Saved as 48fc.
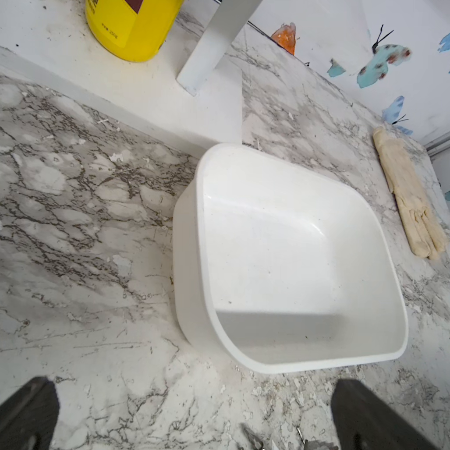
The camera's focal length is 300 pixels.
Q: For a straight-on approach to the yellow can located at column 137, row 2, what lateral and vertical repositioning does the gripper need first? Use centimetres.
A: 4.2cm to the left and 12.9cm up, roughly.
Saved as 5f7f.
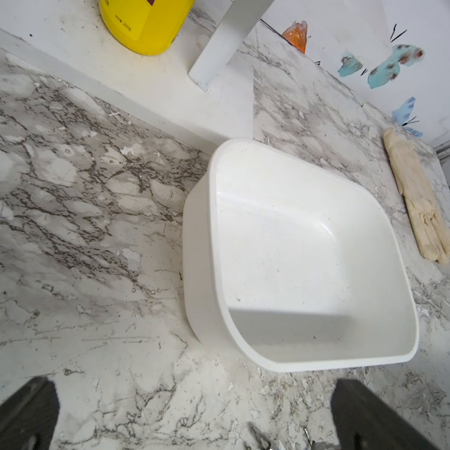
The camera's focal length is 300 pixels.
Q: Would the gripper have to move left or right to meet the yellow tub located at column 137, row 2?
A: Left, as far as I can tell.
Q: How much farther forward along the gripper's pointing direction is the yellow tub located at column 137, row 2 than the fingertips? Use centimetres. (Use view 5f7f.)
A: Estimated 21.7cm.
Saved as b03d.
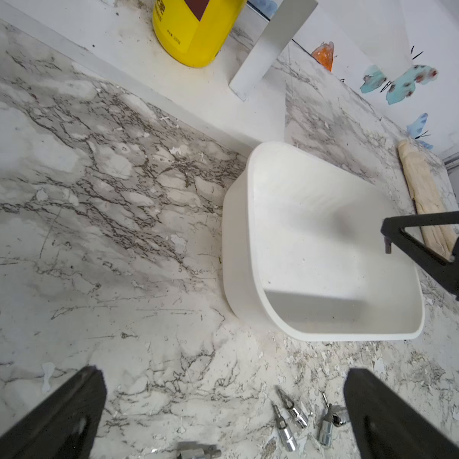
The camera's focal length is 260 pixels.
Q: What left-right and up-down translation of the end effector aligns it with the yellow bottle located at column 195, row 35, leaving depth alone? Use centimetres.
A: 2.6cm to the left and 13.4cm up, roughly.
